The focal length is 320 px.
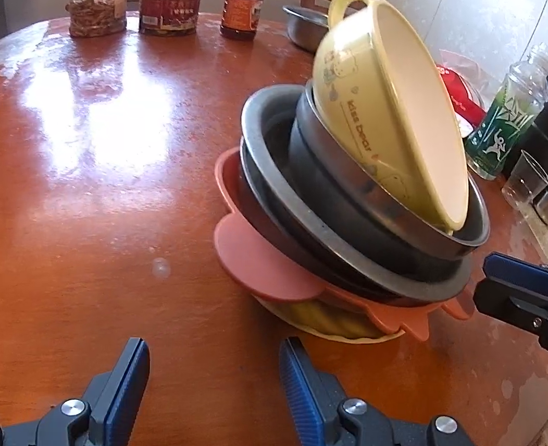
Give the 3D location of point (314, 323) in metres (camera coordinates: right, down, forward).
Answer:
(0.019, 0.045, 0.140)

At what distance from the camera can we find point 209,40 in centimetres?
43.7

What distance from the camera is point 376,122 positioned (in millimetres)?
103

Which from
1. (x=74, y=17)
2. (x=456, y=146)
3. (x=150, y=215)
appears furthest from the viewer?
(x=74, y=17)

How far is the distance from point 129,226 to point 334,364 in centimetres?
14.3

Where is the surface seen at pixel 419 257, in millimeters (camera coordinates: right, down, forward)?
(59, 12, 119)

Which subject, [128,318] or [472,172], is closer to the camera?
[128,318]

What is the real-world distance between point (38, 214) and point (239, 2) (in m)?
0.441

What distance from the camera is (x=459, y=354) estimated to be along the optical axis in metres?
0.188

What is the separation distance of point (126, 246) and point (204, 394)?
0.094m

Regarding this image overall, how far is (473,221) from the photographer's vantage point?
0.151 meters

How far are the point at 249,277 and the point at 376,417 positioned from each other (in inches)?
2.42

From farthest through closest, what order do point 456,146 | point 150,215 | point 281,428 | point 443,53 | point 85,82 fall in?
1. point 443,53
2. point 85,82
3. point 150,215
4. point 456,146
5. point 281,428

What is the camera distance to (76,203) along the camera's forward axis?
0.177 meters

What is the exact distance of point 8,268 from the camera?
0.439 ft

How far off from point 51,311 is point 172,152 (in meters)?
0.148

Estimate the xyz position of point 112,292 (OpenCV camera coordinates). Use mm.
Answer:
(-83, 36, 148)

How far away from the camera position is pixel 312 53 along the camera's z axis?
515 millimetres

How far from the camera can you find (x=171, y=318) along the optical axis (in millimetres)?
149

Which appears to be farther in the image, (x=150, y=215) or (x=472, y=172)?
(x=472, y=172)

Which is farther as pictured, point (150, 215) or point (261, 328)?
point (150, 215)

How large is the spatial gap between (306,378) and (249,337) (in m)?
0.070

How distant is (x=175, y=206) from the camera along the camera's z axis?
198mm
